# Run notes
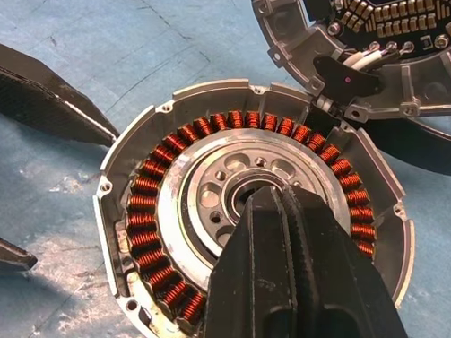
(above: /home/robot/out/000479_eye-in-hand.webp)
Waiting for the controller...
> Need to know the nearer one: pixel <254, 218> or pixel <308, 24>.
pixel <254, 218>
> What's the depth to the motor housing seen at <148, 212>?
10.8 centimeters
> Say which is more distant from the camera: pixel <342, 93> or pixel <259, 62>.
pixel <259, 62>
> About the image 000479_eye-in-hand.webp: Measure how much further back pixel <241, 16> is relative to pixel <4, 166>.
6.2 centimeters
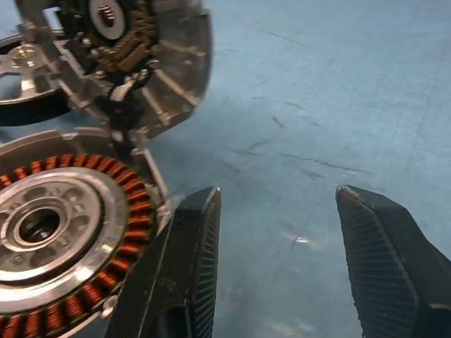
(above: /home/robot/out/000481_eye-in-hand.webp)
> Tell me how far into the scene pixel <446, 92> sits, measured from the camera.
21.3 centimeters
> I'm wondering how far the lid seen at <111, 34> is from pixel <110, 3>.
1.1 centimeters
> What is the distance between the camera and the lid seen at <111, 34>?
12.8 centimeters
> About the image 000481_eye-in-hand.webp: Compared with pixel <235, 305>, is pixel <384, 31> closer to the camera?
no
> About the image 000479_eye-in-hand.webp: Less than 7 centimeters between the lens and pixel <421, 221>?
no
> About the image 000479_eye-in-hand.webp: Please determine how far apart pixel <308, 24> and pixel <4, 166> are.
12.5 centimeters
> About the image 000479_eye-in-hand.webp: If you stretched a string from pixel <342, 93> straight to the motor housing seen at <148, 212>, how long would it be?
7.5 centimeters
